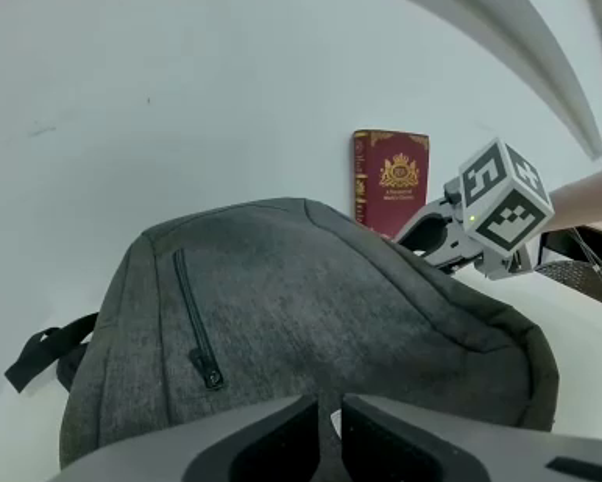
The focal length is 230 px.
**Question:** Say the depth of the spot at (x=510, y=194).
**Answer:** About 153 millimeters.

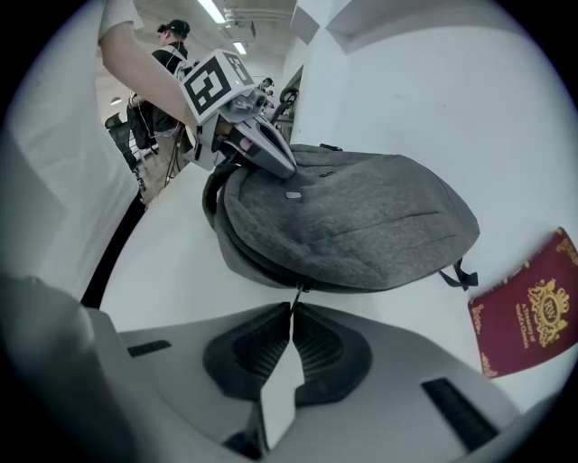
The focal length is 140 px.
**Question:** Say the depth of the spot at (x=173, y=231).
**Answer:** About 172 millimeters.

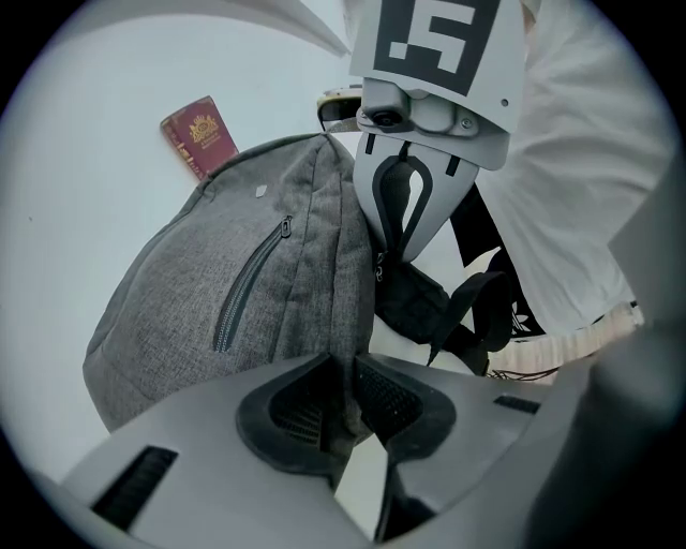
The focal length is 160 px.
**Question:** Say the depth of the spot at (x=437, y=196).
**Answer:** About 100 millimeters.

